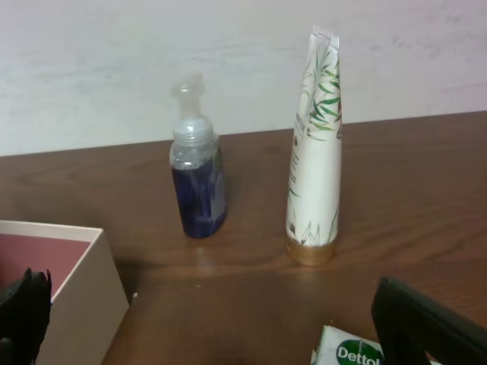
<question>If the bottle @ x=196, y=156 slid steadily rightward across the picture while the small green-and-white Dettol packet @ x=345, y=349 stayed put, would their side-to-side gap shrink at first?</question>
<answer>yes</answer>
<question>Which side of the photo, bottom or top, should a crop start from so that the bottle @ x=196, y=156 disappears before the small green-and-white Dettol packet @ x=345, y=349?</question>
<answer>top</answer>
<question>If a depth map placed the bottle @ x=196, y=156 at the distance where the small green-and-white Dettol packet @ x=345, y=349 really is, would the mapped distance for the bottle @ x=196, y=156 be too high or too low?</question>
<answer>too low</answer>
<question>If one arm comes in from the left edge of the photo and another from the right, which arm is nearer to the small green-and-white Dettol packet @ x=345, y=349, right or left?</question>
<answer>right</answer>
